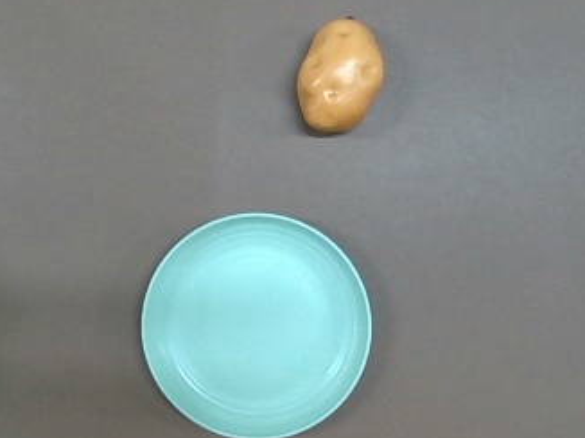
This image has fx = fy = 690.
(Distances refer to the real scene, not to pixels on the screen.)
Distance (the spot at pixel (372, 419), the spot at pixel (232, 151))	269 millimeters
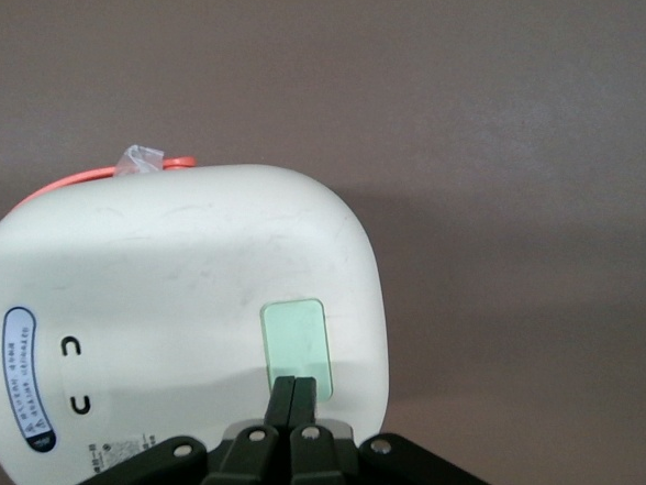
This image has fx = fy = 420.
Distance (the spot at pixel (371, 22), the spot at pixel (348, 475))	339 millimeters
